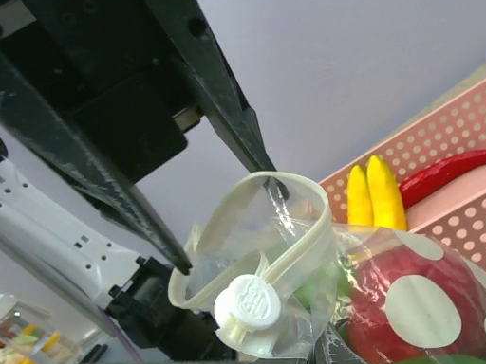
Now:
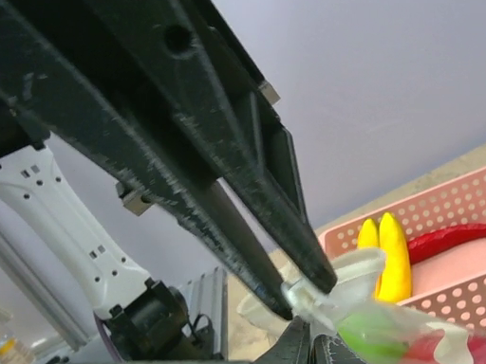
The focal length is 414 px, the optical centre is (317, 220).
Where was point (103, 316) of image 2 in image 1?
[104, 303]
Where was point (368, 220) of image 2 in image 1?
[356, 166]
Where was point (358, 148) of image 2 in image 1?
[349, 92]
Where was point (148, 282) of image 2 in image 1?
[139, 260]
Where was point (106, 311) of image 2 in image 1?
[106, 294]
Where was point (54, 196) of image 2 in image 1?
[25, 200]
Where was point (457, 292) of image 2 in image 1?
[437, 229]
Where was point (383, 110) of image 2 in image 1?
[368, 46]
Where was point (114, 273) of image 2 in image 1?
[103, 258]
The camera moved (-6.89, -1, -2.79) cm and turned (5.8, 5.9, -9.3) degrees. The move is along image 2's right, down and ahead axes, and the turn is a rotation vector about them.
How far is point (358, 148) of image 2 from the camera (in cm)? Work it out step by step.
In image 1: (349, 92)
Lens distortion: small
Without the rotation = (349, 92) rotated by (-5.8, -5.9, 9.3) degrees = (323, 140)
Shift in x = 323 - 358 = -35 px
Pixels from centre = 323 - 317 = 6 px
Depth = (focal length × move right - pixels from centre × move ahead) / shift = (414 × (-6.89) - 6 × (-2.79)) / (-35) = (-2852.46 - (-16.74)) / (-35) = -2835.72 / (-35) = 81.0 cm
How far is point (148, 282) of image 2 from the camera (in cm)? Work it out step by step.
In image 1: (139, 260)
Lens distortion: small
Without the rotation = (139, 260) rotated by (-5.8, -5.9, 9.3) degrees = (76, 271)
Shift in x = 76 - 148 = -72 px
Pixels from centre = 76 - 317 = -241 px
Depth = (focal length × move right - pixels from centre × move ahead) / shift = (414 × (-6.89) - (-241) × (-2.79)) / (-72) = (-2852.46 - 672.39) / (-72) = -3524.85 / (-72) = 49.0 cm
